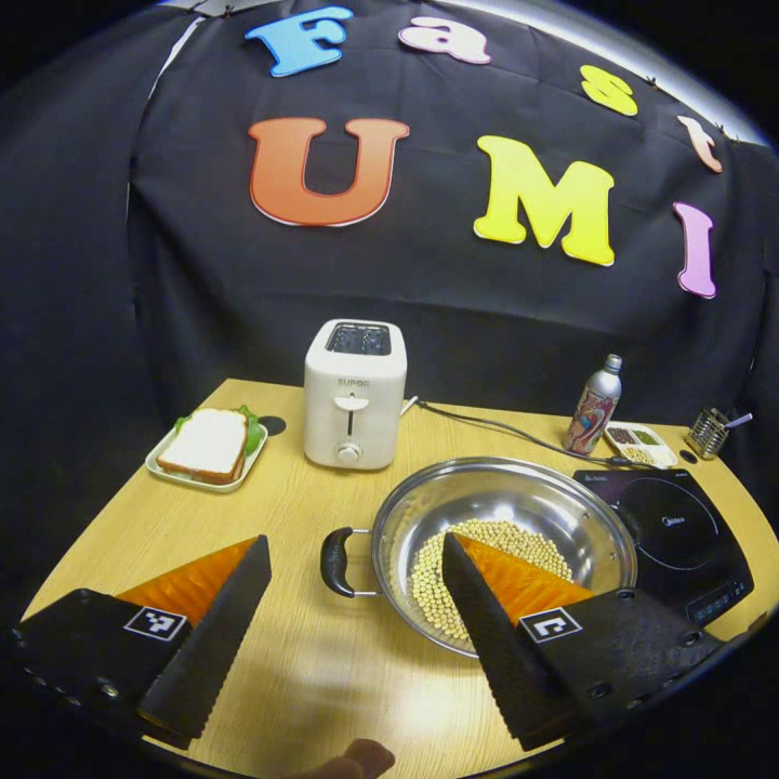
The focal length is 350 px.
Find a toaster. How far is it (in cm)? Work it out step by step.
Location: (354, 393)
Edges: (305, 391), (404, 398)
Size in the image = √((404 - 305)² + (398 - 391)²) = 99 px
Real size ≈ 11.1 cm
Depth = focal length · real size / size in the image = 350 · 11.1 / 99 = 39.2 cm
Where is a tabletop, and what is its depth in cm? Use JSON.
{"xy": [153, 530], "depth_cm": 29.1}
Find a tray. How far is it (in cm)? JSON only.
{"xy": [253, 457], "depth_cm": 41.8}
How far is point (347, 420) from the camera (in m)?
0.39
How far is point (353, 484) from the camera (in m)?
0.41
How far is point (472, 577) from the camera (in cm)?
10.7
